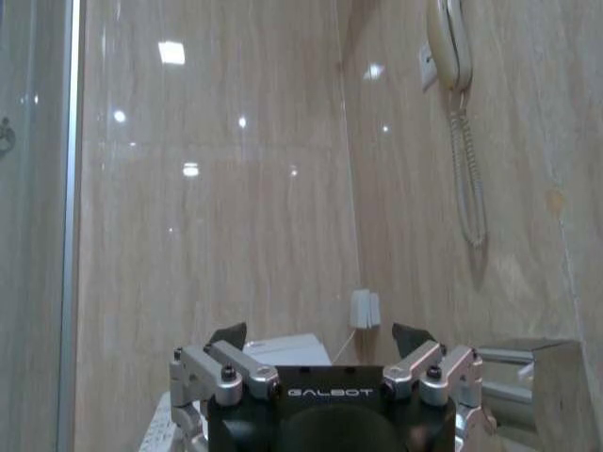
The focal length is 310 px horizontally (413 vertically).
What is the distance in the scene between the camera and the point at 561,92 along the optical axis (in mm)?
549

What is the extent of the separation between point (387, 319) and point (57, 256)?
1.155 m

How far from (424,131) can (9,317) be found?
1.361 metres

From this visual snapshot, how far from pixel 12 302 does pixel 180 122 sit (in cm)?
70.8

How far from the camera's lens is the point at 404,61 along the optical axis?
99.5 cm

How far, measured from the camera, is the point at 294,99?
4.514 feet

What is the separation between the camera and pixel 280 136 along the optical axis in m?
1.333

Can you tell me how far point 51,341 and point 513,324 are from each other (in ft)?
4.320

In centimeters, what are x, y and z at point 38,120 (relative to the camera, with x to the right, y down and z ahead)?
(-95.4, -29.3, 108.5)

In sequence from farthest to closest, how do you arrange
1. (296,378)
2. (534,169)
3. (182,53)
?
(182,53), (534,169), (296,378)

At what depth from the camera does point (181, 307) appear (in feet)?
3.644

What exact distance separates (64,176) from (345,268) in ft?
3.536

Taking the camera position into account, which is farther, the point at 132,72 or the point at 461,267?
the point at 132,72

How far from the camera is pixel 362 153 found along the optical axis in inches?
50.60

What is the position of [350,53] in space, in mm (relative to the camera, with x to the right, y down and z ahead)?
(204, -600, 1380)

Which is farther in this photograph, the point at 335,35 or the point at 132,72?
the point at 335,35

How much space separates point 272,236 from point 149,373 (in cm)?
57.5

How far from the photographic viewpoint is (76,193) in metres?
1.060

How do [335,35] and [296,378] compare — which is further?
[335,35]

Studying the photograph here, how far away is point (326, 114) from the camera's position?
140.7 centimetres

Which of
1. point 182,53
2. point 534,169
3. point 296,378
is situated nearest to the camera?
point 296,378

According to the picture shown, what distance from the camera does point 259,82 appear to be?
1.340 metres

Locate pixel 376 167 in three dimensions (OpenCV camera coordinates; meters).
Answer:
(0.276, -0.182, 1.178)
